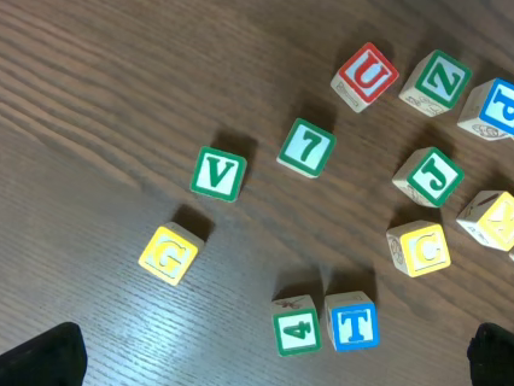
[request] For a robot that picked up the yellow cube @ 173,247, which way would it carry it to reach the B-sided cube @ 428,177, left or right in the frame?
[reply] right
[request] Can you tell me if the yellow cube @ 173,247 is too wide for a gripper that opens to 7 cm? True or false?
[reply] false
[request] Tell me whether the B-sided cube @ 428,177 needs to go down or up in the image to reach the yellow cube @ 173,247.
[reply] down
